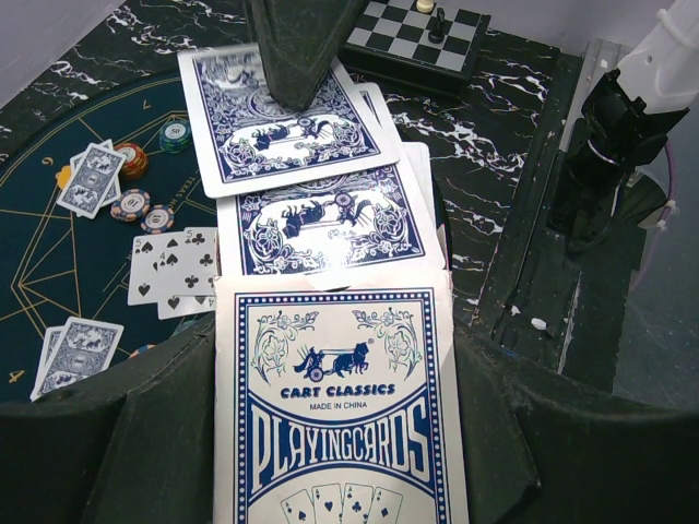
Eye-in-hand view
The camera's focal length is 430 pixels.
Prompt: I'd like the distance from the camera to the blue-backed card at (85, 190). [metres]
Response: That's 0.520 metres.

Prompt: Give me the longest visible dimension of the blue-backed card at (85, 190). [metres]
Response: Around 0.087 metres, longest side.

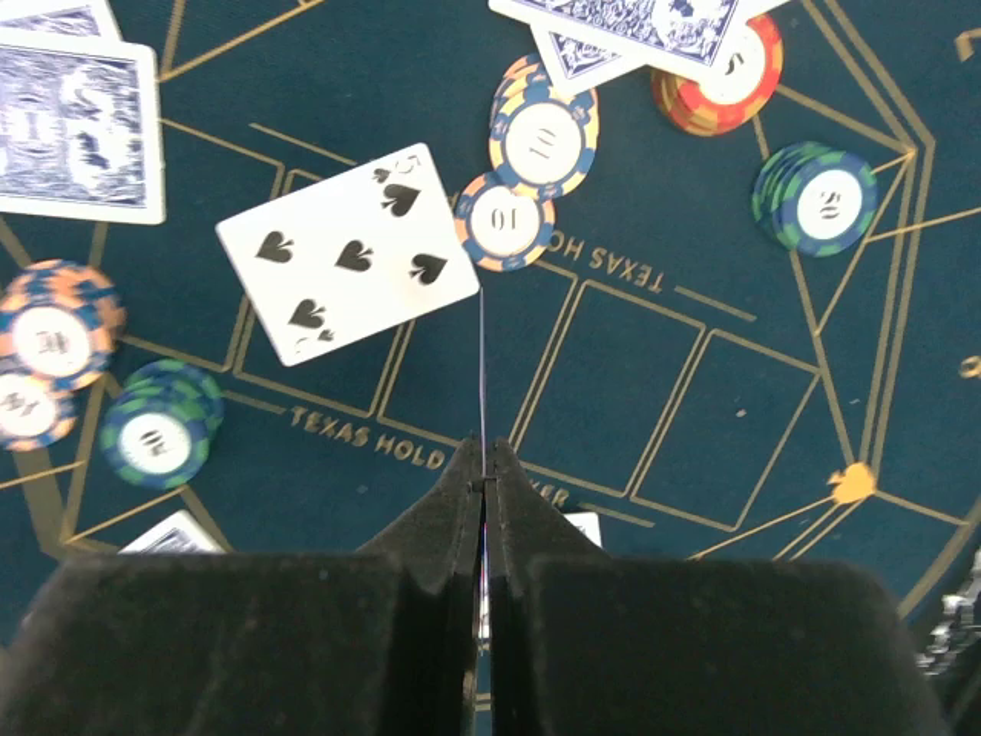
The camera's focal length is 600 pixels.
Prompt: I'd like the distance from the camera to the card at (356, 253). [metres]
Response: That's 0.244 metres.

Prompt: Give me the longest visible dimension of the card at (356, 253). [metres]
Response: Around 0.089 metres, longest side.

